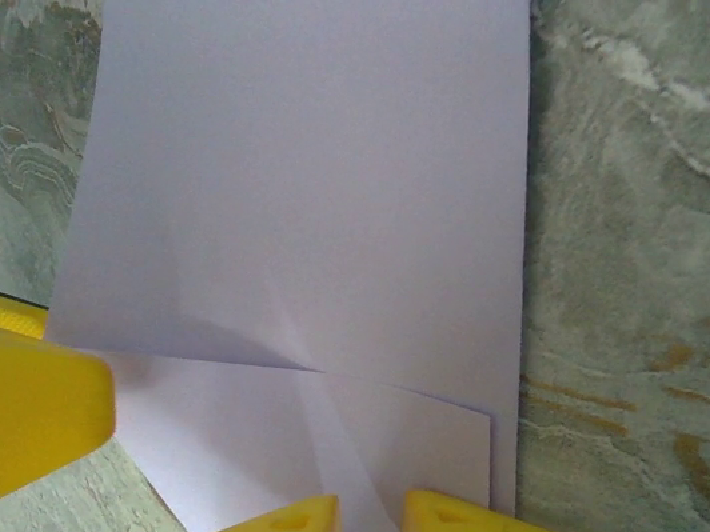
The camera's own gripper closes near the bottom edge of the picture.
Tell me the gap between the fingertips and the paper at pixel (302,200). Report lengths in centimeters. Answer in JSON. -> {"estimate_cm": 5.9}
